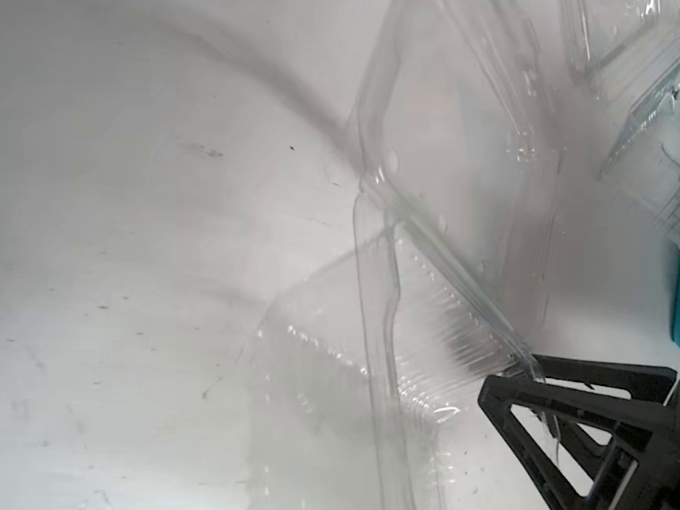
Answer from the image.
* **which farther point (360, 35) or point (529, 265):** Point (529, 265)
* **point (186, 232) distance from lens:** 179 mm
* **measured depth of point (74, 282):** 160 mm
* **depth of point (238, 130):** 189 mm
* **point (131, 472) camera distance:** 172 mm
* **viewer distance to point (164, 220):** 175 mm
